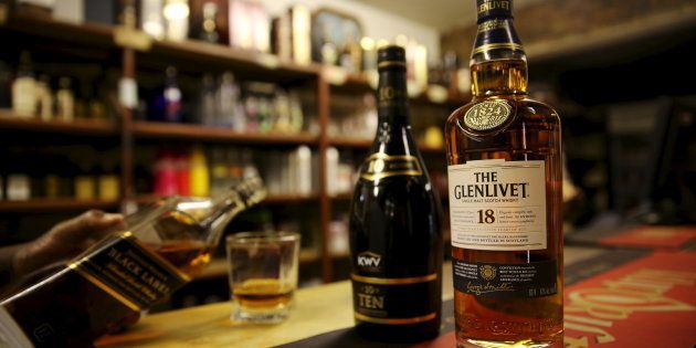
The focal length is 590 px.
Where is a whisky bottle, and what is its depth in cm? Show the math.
Pixel: (396, 223)
Endpoints: (391, 46), (398, 340)
Apparent span = sqrt((398 - 391)^2 + (340 - 46)^2) = 294 px
Actual span: about 27.8 cm
Distance = focal length * actual span / apparent span = 590 * 27.8 / 294 = 55.8 cm
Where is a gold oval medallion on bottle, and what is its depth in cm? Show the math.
Pixel: (487, 115)
Endpoints: (464, 122), (510, 107)
Apparent span = sqrt((510 - 464)^2 + (122 - 107)^2) = 48 px
Actual span: about 4.1 cm
Distance = focal length * actual span / apparent span = 590 * 4.1 / 48 = 50.4 cm
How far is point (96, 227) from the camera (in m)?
0.569
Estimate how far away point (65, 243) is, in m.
0.571
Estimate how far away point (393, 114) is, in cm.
58.2
